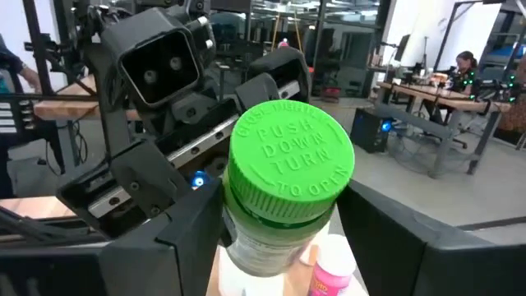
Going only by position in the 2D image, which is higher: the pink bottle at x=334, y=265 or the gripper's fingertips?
the gripper's fingertips
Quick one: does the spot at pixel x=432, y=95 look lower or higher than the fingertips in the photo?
higher
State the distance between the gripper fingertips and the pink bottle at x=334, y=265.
approximately 17.8cm
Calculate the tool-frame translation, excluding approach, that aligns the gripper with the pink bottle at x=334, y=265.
5.7cm right, then 13.6cm down
